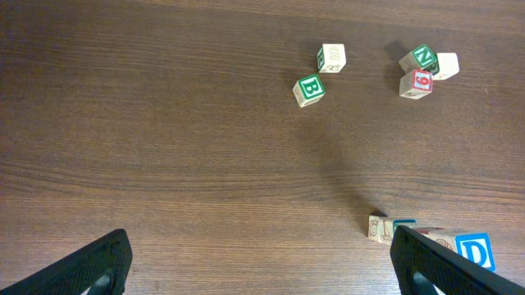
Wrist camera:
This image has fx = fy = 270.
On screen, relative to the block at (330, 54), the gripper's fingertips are lower.
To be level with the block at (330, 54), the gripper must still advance 312 millimeters.
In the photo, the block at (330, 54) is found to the right of the gripper.
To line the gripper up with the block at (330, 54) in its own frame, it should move 92 millimeters to the right and 27 millimeters up.
